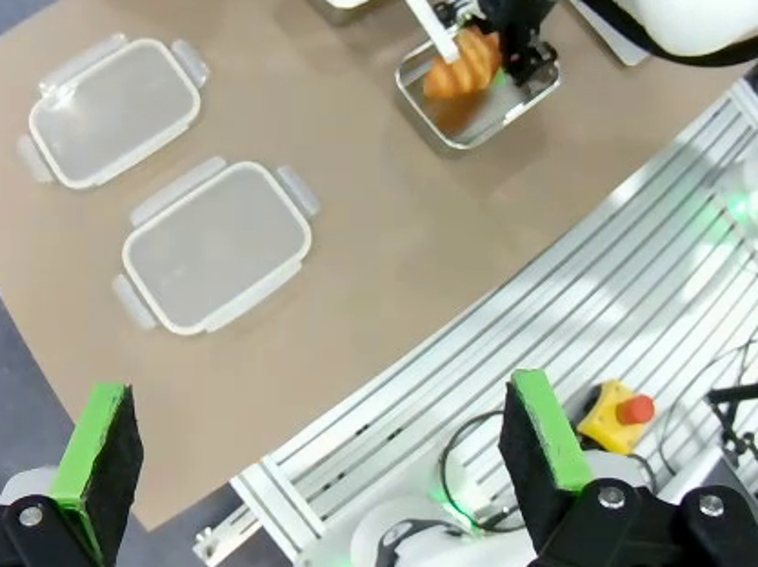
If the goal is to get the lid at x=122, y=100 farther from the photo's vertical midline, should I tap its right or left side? right
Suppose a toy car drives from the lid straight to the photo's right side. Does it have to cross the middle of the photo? yes
